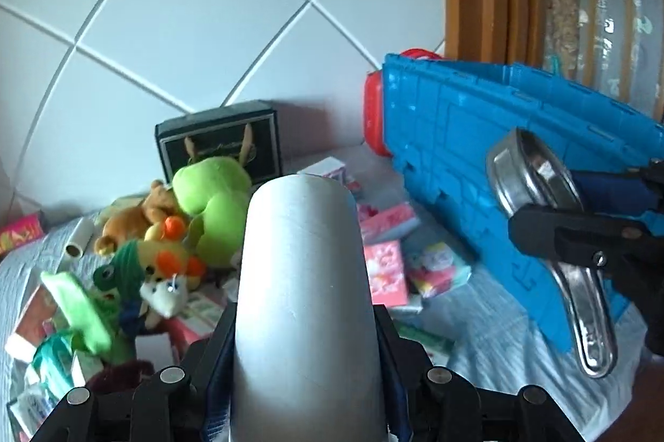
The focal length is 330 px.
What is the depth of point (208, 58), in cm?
70.6
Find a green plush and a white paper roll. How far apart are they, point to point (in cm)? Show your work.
Green plush: pixel (211, 190), depth ≈ 53.2 cm
White paper roll: pixel (306, 407), depth ≈ 7.1 cm
Gap in the image plane ≈ 19.0 cm
Depth gap = 53.2 - 7.1 = 46.1 cm
Straight-line distance = √(gap in the image plane² + depth gap²) = √(19.0² + 46.1²) = 49.9 cm
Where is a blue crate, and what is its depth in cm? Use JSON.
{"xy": [449, 112], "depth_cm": 44.0}
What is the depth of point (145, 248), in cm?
42.9
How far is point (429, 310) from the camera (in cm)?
45.2
